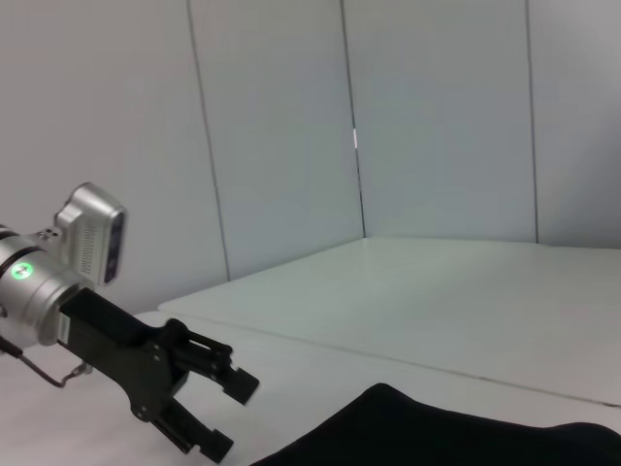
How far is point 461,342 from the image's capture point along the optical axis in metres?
0.652

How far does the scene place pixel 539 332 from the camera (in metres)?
0.656

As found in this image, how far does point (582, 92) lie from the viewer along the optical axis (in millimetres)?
977

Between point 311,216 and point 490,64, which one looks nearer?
point 490,64

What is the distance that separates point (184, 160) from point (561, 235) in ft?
2.228

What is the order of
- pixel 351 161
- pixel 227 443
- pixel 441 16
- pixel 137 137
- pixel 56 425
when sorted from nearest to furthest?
1. pixel 227 443
2. pixel 56 425
3. pixel 137 137
4. pixel 441 16
5. pixel 351 161

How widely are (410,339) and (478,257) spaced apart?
1.342 feet

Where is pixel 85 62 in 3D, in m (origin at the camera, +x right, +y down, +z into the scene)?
(-0.350, -0.263, 0.904)

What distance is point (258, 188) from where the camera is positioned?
1.136 meters

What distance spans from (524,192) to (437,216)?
19.1 cm

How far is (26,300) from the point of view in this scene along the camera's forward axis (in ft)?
1.412

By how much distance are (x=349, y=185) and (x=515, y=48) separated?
44.4cm

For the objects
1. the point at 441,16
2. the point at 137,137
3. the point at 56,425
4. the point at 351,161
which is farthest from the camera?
the point at 351,161

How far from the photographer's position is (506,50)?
1.043 m

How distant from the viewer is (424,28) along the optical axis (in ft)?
3.729

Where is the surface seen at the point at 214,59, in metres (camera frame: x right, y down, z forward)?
(-0.181, -0.314, 1.059)

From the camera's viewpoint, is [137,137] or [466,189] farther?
[466,189]

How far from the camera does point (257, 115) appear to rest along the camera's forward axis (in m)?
1.128

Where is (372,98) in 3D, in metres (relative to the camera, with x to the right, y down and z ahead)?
(0.120, -0.290, 1.253)

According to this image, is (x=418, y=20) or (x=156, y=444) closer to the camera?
(x=156, y=444)

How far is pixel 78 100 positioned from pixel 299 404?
2.012 ft

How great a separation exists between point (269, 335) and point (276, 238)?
0.440m

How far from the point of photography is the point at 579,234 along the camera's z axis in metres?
1.036
